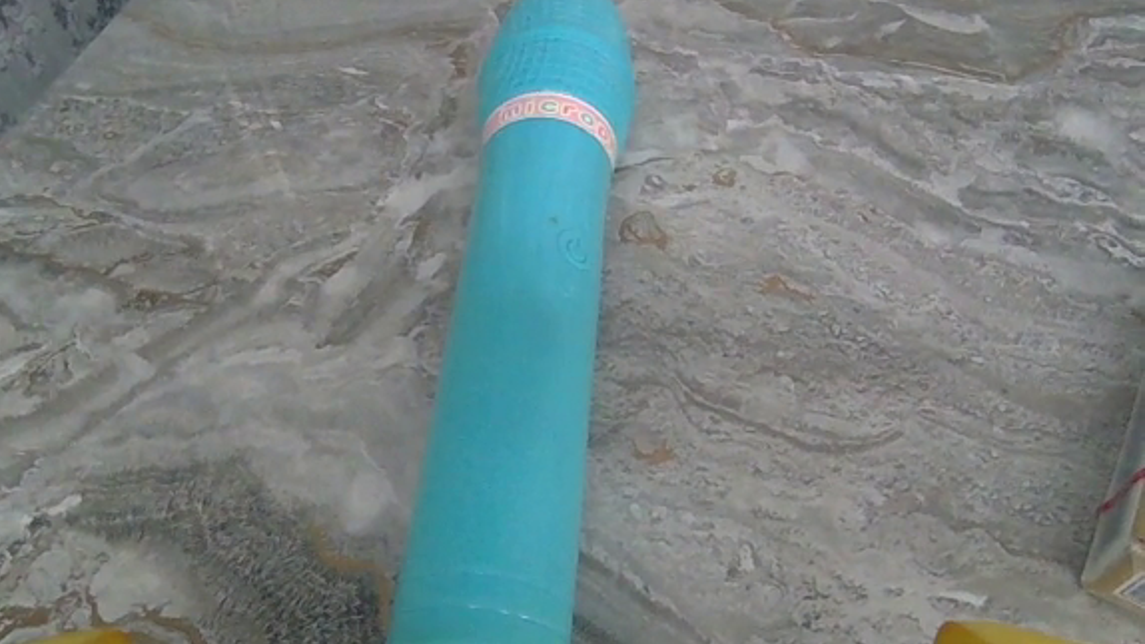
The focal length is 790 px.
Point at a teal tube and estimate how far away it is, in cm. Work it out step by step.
Position in the image: (527, 298)
Endpoints: (435, 411), (587, 429)
Size in the image = sqrt((587 - 435)^2 + (429 - 411)^2) = 153 px
Physical size: about 3.1 cm
Distance from the camera = focal length * physical size / size in the image = 790 * 3.1 / 153 = 16.0 cm
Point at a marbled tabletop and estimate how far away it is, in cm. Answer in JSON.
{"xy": [866, 258], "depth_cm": 21.0}
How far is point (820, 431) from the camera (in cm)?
17.8
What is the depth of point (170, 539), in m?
0.176
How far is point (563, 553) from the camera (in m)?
0.142
